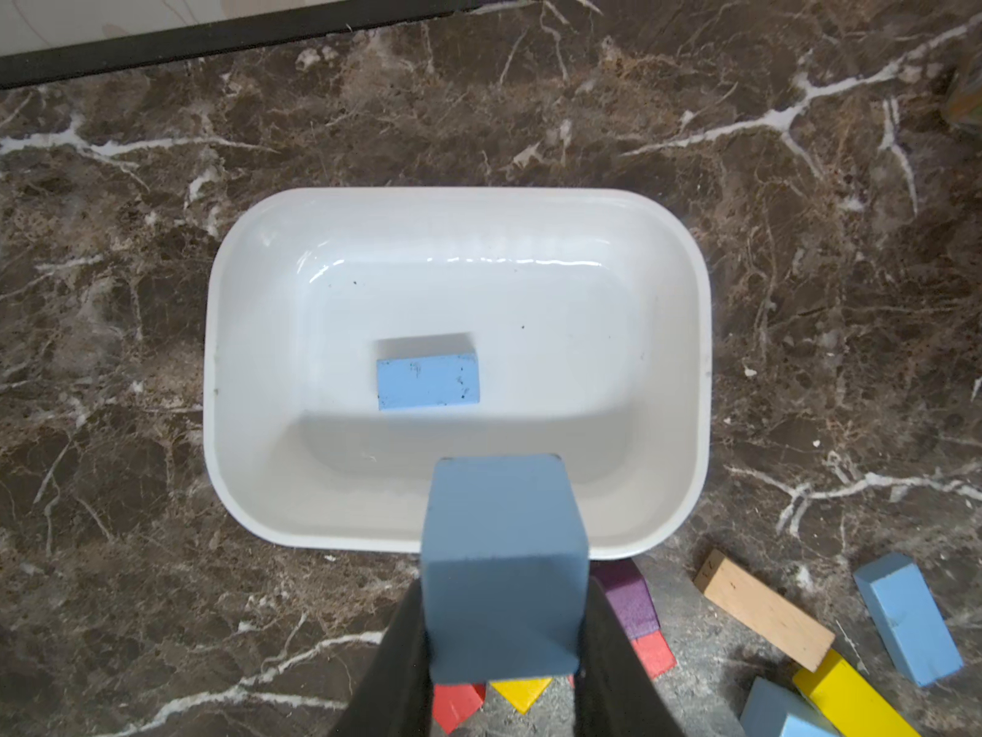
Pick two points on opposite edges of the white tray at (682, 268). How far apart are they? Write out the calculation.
Physical span ~ 24.4 cm
Edge pixels: (203, 363), (710, 377)
Span in the image = sqrt((710 - 203)**2 + (377 - 363)**2) = 507 px
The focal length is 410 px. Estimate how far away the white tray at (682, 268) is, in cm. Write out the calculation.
Distance from the camera = focal length * physical span / span in the image = 410 * 24.4 / 507 = 19.7 cm
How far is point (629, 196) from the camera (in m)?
0.196
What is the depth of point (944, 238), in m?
0.253
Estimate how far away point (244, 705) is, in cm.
26.3
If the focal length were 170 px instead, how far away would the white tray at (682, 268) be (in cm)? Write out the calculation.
Distance from the camera = focal length * physical span / span in the image = 170 * 24.4 / 507 = 8.2 cm
